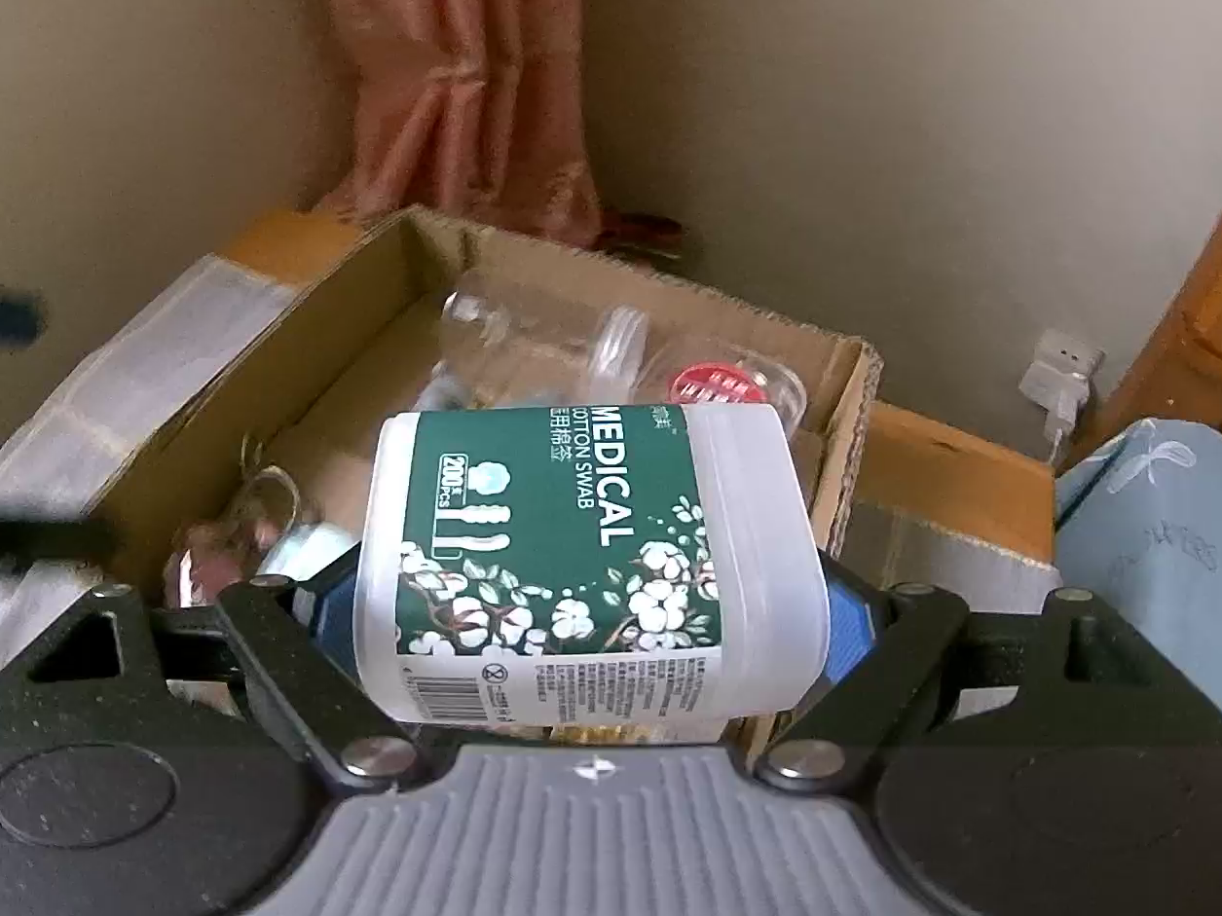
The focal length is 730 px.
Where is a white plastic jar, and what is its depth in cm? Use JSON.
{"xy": [578, 565], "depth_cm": 10.9}
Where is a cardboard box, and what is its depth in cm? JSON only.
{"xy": [346, 358], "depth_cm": 35.5}
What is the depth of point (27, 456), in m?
0.312
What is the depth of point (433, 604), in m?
0.104
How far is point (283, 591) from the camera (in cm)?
9.8
